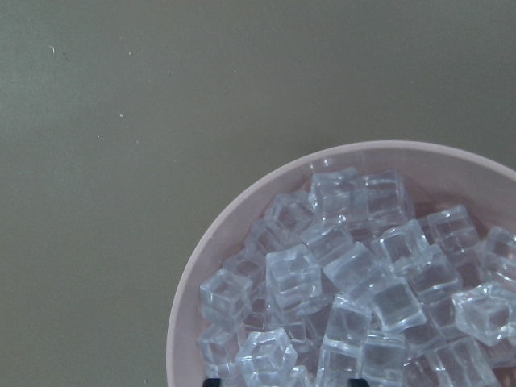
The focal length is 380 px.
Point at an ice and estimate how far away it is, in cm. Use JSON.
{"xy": [266, 358], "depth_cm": 20.0}
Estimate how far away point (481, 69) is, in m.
0.25
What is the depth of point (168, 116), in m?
0.28
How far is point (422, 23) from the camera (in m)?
0.25
